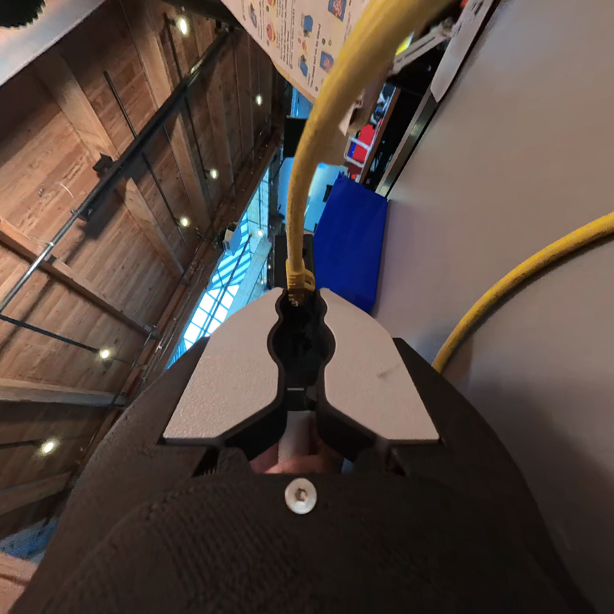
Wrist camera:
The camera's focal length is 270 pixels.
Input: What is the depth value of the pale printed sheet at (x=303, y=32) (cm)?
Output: 38.9
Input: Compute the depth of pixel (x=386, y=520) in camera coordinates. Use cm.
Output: 4.7
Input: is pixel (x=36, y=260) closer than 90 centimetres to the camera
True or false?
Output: False
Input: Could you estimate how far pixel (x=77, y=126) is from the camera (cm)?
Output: 257.5
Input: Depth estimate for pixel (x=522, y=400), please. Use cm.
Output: 10.0
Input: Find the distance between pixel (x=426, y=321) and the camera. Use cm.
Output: 19.3
